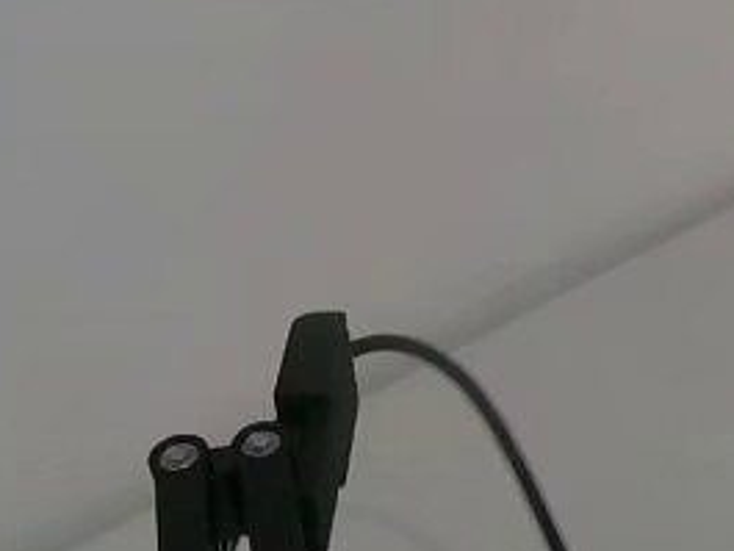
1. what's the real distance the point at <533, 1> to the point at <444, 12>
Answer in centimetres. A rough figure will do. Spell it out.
Four centimetres.
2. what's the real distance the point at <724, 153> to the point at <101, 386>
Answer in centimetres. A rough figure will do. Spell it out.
Twenty-eight centimetres.
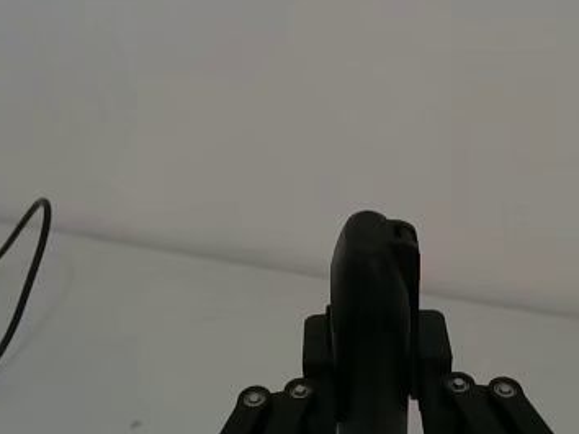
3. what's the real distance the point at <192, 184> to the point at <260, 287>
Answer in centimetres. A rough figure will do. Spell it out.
Eleven centimetres.
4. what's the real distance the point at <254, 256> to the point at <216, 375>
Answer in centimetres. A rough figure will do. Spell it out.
Fifteen centimetres.
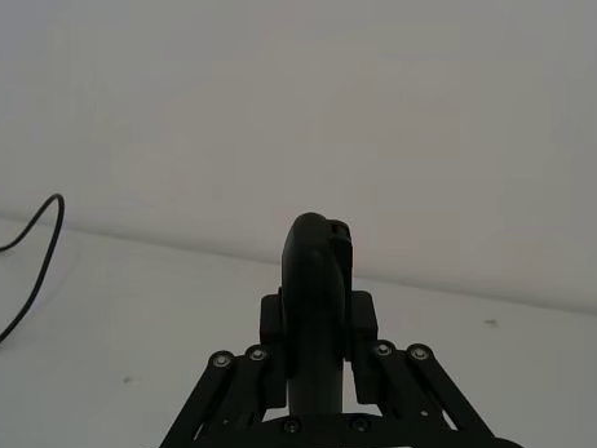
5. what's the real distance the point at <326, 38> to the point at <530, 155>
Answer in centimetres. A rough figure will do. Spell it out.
Nineteen centimetres.
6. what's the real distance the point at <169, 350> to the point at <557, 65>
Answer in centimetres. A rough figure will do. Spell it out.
Thirty-six centimetres.
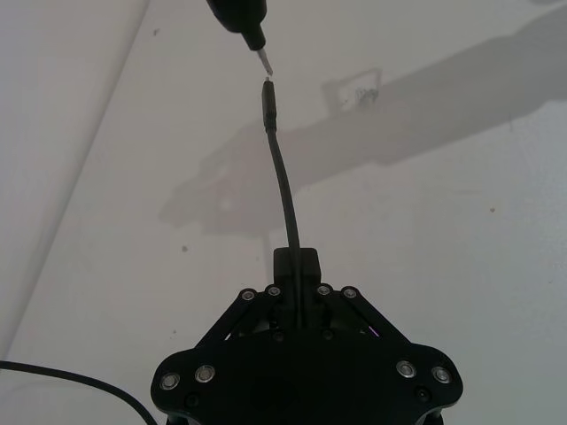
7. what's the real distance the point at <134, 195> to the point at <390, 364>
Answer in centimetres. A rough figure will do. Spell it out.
Twenty-nine centimetres.
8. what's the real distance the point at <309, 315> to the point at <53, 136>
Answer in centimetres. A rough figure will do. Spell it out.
Thirty-nine centimetres.
